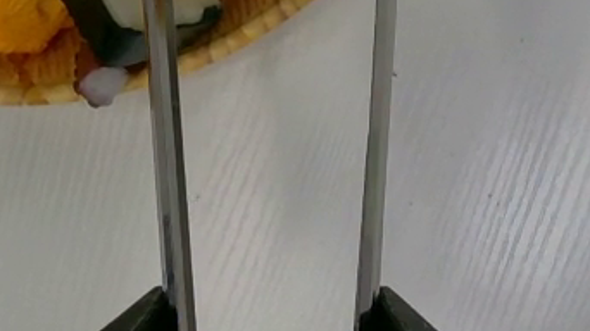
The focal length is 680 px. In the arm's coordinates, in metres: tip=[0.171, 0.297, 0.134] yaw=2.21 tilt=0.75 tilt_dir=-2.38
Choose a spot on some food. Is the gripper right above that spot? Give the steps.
Food: pixel (16, 9)
Spot straight below the gripper: (307, 216)
Gap right in the picture: about -0.098 m
Gap up in the picture: about 0.074 m
Picture right, in the arm's axes = (cos(yaw), sin(yaw)) = (cos(2.21), sin(2.21)) = (-0.597, 0.803)
Picture up, in the arm's axes = (-sin(yaw), cos(yaw)) = (-0.803, -0.597)
Move = gap right * picture right + gap up * picture up = -0.098 * (-0.597, 0.803) + 0.074 * (-0.803, -0.597) = (-0.001, -0.123) m
Target = tip + move = (0.171, 0.297) + (-0.001, -0.123) = (0.170, 0.174) m
Length of the move = sqrt((-0.001)^2 + (-0.123)^2) = 0.123 m
Lined up (within 0.02 m)? 0.123 >= 0.02, so no
